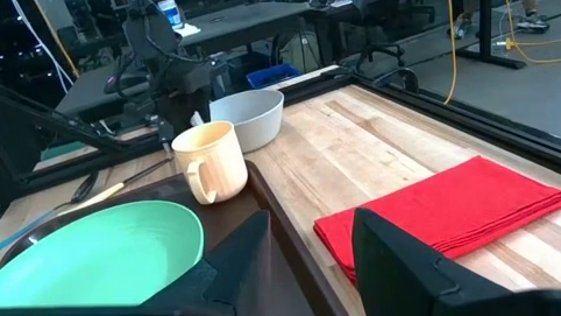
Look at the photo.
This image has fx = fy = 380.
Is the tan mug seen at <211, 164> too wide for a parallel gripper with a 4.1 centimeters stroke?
yep
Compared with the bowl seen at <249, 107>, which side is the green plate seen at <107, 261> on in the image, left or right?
left
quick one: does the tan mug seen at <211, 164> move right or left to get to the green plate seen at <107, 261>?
left
